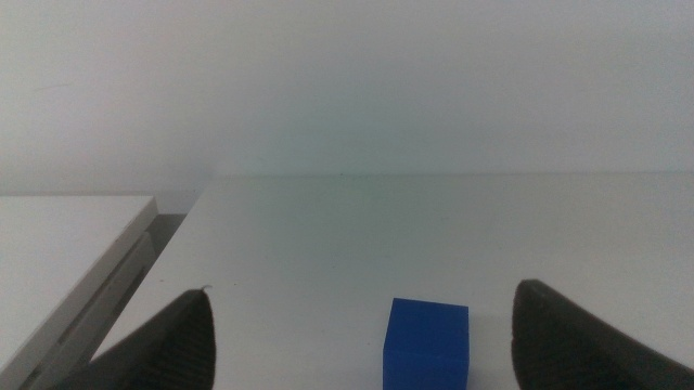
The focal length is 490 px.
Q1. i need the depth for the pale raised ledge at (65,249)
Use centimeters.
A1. 49.9 centimeters

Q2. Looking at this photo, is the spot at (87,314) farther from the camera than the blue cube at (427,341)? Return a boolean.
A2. true

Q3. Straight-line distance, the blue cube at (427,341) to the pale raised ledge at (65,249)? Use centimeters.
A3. 39.1 centimeters

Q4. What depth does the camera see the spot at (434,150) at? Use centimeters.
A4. 62.0 centimeters

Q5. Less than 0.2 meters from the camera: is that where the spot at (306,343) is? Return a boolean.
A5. false

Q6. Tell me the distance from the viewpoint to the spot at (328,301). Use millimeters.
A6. 414 millimeters

